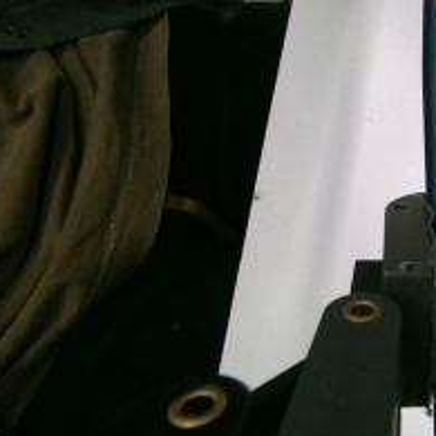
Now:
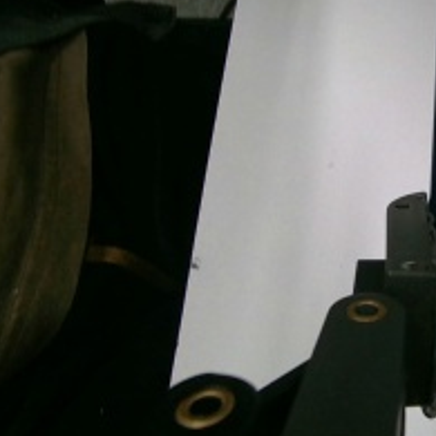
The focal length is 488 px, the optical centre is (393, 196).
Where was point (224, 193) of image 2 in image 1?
[280, 141]
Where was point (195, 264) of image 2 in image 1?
[257, 197]
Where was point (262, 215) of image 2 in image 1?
[310, 160]
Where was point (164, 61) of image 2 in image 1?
[232, 39]
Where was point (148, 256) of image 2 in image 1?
[216, 206]
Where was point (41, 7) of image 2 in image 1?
out of view
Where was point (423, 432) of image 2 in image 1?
out of view
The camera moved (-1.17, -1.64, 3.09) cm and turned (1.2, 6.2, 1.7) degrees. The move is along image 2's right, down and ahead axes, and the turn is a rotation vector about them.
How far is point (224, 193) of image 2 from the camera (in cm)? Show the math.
In image 1: (280, 141)
Lens distortion: small
Without the rotation = (280, 141) rotated by (-1.2, -6.2, -1.7) degrees = (222, 154)
Parallax in y = 154 - 193 = -39 px
Pixels from centre = 154 - 196 = -42 px
Depth = (focal length * move down - pixels from centre * move ahead) / parallax = (488 * (-1.64) - (-42) * 3.09) / (-39) = (-800.32 - (-129.78)) / (-39) = -670.54 / (-39) = 17.2 cm
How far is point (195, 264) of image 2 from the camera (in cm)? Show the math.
In image 1: (257, 197)
Lens distortion: small
Without the rotation = (257, 197) rotated by (-1.2, -6.2, -1.7) degrees = (198, 212)
Parallax in y = 212 - 264 = -52 px
Pixels from centre = 212 - 196 = 16 px
Depth = (focal length * move down - pixels from centre * move ahead) / parallax = (488 * (-1.64) - 16 * 3.09) / (-52) = (-800.32 - 49.44) / (-52) = -849.76 / (-52) = 16.3 cm
